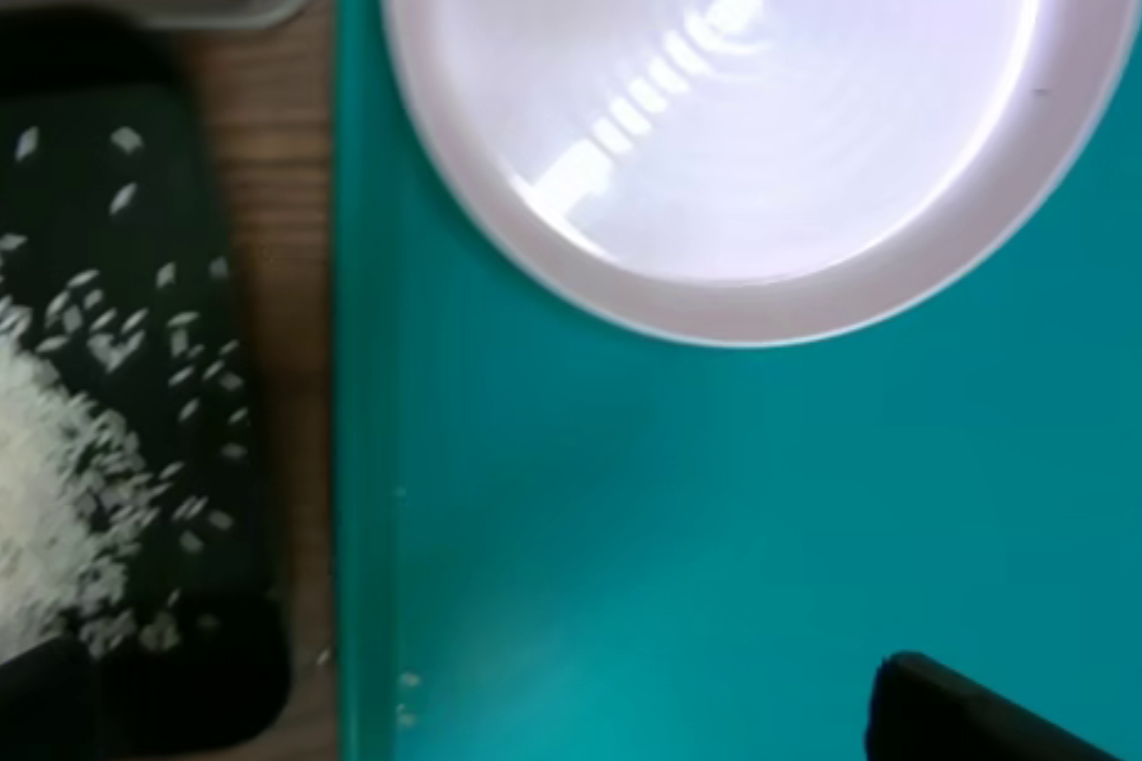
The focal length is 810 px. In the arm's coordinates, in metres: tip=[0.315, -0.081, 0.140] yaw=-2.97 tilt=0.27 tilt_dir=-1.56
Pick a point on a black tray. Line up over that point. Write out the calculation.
Black tray: at (58, 73)
Spot straight below the gripper: (463, 418)
Offset right in the image ≈ -0.104 m
Offset up in the image ≈ 0.093 m
Image right, in the arm's axes = (cos(yaw), sin(yaw)) = (cos(-2.97), sin(-2.97)) = (-0.985, -0.171)
Image up, in the arm's axes = (-sin(yaw), cos(yaw)) = (0.171, -0.985)
Move = offset right · image right + offset up · image up = -0.104 · (-0.985, -0.171) + 0.093 · (0.171, -0.985) = (0.118, -0.074) m
Target = tip + move = (0.315, -0.081) + (0.118, -0.074) = (0.433, -0.155) m
Length of the move = √(0.118² + (-0.074)²) = 0.139 m
Already lined up (within 0.02 m)? 0.139 ≥ 0.02, so no
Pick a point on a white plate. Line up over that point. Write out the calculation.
White plate: at (746, 135)
Spot straight below the gripper: (463, 418)
Offset right in the image ≈ 0.077 m
Offset up in the image ≈ 0.080 m
Image right, in the arm's axes = (cos(yaw), sin(yaw)) = (cos(-2.97), sin(-2.97)) = (-0.985, -0.171)
Image up, in the arm's axes = (-sin(yaw), cos(yaw)) = (0.171, -0.985)
Move = offset right · image right + offset up · image up = 0.077 · (-0.985, -0.171) + 0.080 · (0.171, -0.985) = (-0.062, -0.092) m
Target = tip + move = (0.315, -0.081) + (-0.062, -0.092) = (0.253, -0.173) m
Length of the move = √((-0.062)² + (-0.092)²) = 0.111 m
Already lined up (within 0.02 m)? 0.111 ≥ 0.02, so no
